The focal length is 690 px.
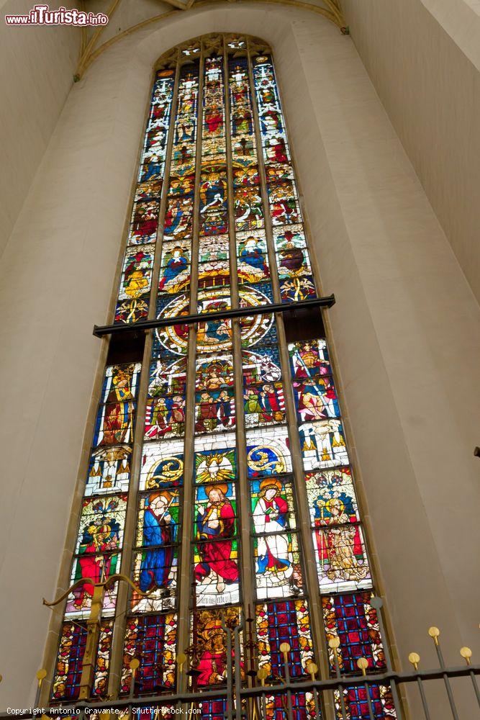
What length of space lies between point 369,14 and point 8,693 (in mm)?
9349

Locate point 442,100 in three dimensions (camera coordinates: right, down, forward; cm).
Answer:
(202, -259, 694)

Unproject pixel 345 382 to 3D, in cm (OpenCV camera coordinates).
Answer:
(102, 22, 671)

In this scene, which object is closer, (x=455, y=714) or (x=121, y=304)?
(x=455, y=714)

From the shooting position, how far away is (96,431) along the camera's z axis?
6.79 m

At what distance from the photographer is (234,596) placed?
537 cm

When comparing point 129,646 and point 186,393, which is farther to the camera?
point 186,393

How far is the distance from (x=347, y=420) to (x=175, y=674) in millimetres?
2663

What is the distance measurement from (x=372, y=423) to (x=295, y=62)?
24.3 ft

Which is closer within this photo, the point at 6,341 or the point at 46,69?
the point at 6,341

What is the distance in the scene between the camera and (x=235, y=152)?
1042 cm

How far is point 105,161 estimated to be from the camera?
9586 millimetres

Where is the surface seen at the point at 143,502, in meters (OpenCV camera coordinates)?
(-0.85, 1.25, 6.12)

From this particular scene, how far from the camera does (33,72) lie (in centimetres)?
1009

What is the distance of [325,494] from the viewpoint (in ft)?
19.6

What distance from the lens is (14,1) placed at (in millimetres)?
9359

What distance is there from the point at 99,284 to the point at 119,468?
2539 millimetres

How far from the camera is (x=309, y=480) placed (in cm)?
609

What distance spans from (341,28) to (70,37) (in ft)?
15.1

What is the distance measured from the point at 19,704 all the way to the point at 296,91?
909cm

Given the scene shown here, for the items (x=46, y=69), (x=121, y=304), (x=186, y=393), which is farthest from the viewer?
(x=46, y=69)

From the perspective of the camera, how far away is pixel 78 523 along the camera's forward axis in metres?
6.06

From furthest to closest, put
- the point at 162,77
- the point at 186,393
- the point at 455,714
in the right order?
the point at 162,77, the point at 186,393, the point at 455,714
